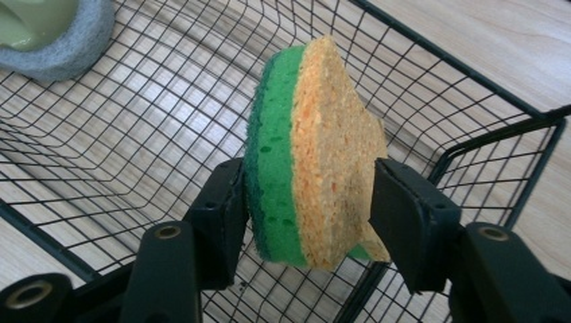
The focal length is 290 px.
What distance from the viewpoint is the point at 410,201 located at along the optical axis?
72 mm

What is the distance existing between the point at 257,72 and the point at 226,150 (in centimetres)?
5.7

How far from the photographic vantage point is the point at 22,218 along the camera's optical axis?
98 millimetres

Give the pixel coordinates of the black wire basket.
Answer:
(135, 135)

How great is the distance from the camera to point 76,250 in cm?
17.3

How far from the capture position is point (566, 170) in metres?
0.18

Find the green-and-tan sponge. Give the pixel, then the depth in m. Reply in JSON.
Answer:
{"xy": [313, 155], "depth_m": 0.081}

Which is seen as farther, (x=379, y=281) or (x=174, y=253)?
(x=379, y=281)

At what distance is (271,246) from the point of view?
0.09m

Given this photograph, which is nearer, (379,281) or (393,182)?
(393,182)

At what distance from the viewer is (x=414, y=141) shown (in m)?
0.19

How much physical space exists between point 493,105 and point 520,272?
17.8 cm

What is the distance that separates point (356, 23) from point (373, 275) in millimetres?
165

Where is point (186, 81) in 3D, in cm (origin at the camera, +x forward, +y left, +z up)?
(19.4, 6.5, 5.3)

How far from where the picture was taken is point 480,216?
178 mm

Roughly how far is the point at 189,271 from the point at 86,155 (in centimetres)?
17.1

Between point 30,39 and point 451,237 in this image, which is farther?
point 30,39

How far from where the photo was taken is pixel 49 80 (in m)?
0.19

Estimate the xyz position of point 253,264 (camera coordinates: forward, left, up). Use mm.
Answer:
(172, 18, -61)
